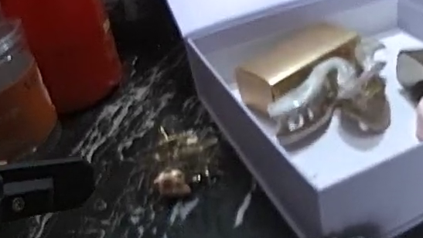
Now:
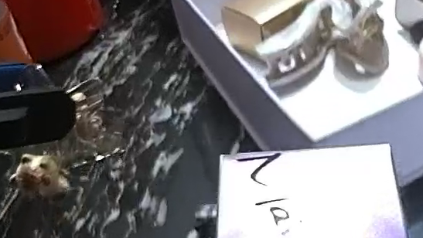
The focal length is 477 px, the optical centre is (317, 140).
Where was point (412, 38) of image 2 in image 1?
[412, 97]
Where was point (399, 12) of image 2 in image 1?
[400, 73]
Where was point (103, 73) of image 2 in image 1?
[123, 126]
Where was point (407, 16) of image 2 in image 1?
[408, 77]
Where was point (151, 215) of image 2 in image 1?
out of view
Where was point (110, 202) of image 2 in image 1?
out of view
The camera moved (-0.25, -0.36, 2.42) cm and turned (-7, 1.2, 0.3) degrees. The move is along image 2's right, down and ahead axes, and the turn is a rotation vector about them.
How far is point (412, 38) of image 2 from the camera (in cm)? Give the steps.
Same point in image 1: (412, 97)
Lens distortion: small
With the camera's turn undone = (412, 97) rotated by (7, -1.2, -0.3) degrees = (403, 37)
Parallax in x = 403 - 412 = -9 px, too small to triangulate
Depth ~ 33.6 cm
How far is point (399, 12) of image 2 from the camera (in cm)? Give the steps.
Same point in image 1: (400, 73)
Lens distortion: small
With the camera's turn undone = (400, 73) rotated by (7, -1.2, -0.3) degrees = (391, 12)
Parallax in x = 391 - 399 = -8 px, too small to triangulate
Depth ~ 33.9 cm
